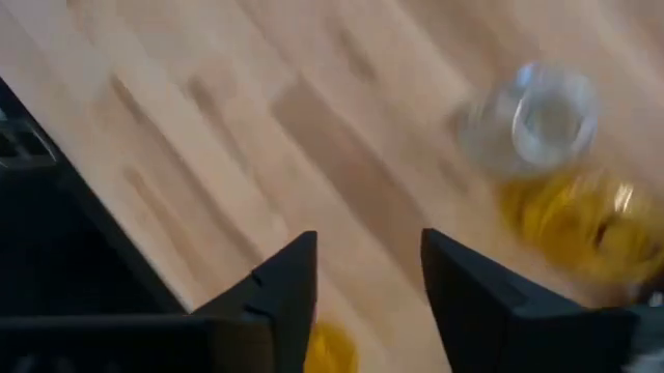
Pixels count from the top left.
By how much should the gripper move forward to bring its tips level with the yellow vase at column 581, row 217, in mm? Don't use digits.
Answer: One hundred eleven millimetres.
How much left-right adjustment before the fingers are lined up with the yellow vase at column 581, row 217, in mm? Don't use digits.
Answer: Right: one hundred fifty-five millimetres.
